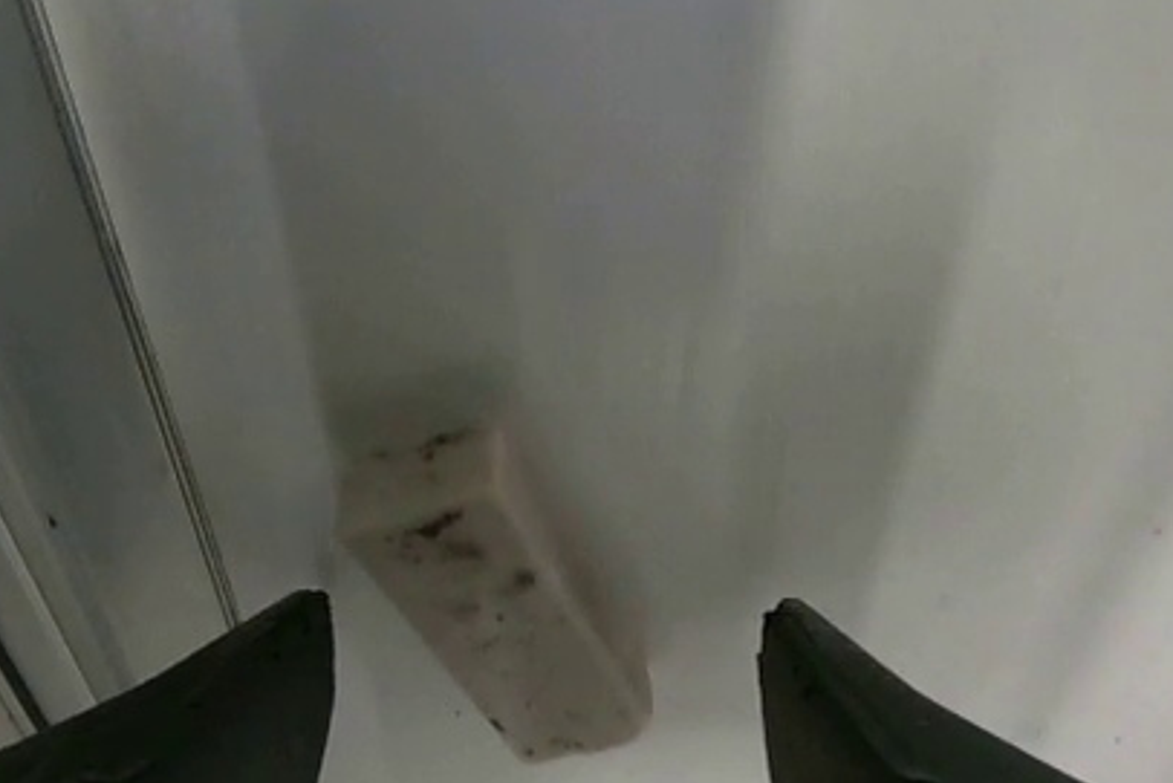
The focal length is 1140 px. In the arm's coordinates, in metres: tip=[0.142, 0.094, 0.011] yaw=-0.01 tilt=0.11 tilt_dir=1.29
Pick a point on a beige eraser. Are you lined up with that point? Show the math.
Beige eraser: pixel (495, 590)
Spot straight below the gripper: (541, 619)
Gap right in the image ≈ -0.005 m
Gap up in the image ≈ 0.012 m
Image right, in the arm's axes = (cos(yaw), sin(yaw)) = (cos(-0.01), sin(-0.01)) = (1.000, -0.010)
Image up, in the arm's axes = (-sin(yaw), cos(yaw)) = (0.010, 1.000)
Move = gap right × image right + gap up × image up = -0.005 × (1.000, -0.010) + 0.012 × (0.010, 1.000) = (-0.005, 0.012) m
New position = tip + move = (0.142, 0.094) + (-0.005, 0.012) = (0.137, 0.106) m
Distance to move = √((-0.005)² + 0.012²) = 0.013 m
Lined up (within 0.02 m)? 0.013 < 0.02, so yes
